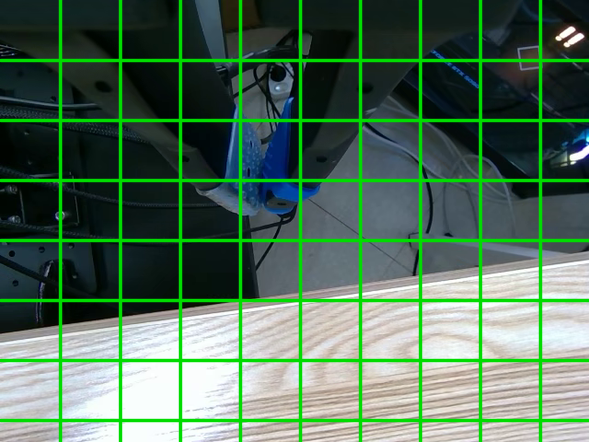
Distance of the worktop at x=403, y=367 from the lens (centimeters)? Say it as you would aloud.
Fourteen centimetres.

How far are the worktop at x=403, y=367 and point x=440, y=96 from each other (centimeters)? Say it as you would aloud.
Seventy-nine centimetres.

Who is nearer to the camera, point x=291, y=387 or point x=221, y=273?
Point x=291, y=387.

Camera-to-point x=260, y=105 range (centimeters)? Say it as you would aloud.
Eighty-nine centimetres.

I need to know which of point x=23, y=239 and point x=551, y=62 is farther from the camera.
Point x=551, y=62.

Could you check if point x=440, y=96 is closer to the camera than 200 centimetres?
Yes.

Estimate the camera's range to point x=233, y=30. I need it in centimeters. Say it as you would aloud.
Eighty-eight centimetres.

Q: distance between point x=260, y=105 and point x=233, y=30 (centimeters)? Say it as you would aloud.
Twenty centimetres.

